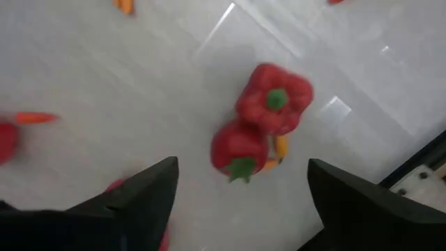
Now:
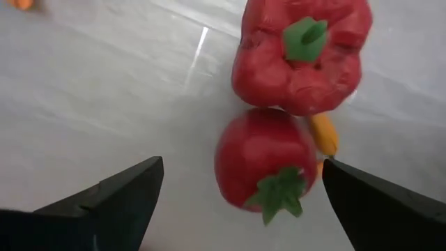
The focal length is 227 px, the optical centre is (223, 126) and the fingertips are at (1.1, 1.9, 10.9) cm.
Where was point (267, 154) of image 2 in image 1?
[241, 146]
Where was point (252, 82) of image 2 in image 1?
[245, 111]
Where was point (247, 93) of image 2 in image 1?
[241, 115]
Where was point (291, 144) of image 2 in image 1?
[255, 145]
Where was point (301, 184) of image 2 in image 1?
[254, 167]
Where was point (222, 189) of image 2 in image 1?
[212, 157]
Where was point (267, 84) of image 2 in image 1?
[252, 114]
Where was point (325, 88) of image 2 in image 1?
[278, 126]
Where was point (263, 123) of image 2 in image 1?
[245, 129]
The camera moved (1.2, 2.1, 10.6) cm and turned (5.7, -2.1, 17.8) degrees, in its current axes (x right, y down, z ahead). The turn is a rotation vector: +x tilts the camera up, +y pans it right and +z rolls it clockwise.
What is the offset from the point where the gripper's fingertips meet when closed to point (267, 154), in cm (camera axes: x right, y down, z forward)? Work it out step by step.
Match in image 1: (241, 146)
Lens distortion: small
Corrected for the turn = (241, 146) rotated by (-5.7, 2.1, -17.8) degrees = (258, 161)
Parallax in x = 258 - 267 = -9 px, too small to triangulate
Depth ≈ 12.2 cm
Right of the camera = (x - centre x) * depth / focal length = (267 - 223) * 12.2 / 227 = 2.4 cm
Down from the camera = (y - centre y) * depth / focal length = (154 - 126) * 12.2 / 227 = 1.5 cm
From the fingertips = (right, down, depth) - fingertips = (2.4, 1.5, 12.2) - (1.1, 1.9, 10.9) = (1.3, -0.4, 1.3) cm
Between the fingers? maybe
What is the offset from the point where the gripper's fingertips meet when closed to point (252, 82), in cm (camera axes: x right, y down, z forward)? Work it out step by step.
Match in image 1: (245, 111)
Lens distortion: small
Corrected for the turn = (245, 111) rotated by (-5.7, 2.1, -17.8) degrees = (251, 126)
Parallax in y = 126 - 82 = 44 px
Pixels from centre = 126 - 126 = 0 px
Depth = (focal length * move down - pixels from centre * move ahead) / parallax = (227 * 2.1 - 0 * 10.6) / 44 = (476.7 - 0) / 44 = 476.7 / 44 = 10.8 cm
Right of the camera = (x - centre x) * depth / focal length = (252 - 223) * 10.8 / 227 = 1.4 cm
Down from the camera = (y - centre y) * depth / focal length = (82 - 126) * 10.8 / 227 = -2.1 cm
From the fingertips = (right, down, depth) - fingertips = (1.4, -2.1, 10.8) - (1.1, 1.9, 10.9) = (0.3, -4.0, -0.1) cm
Between the fingers? no
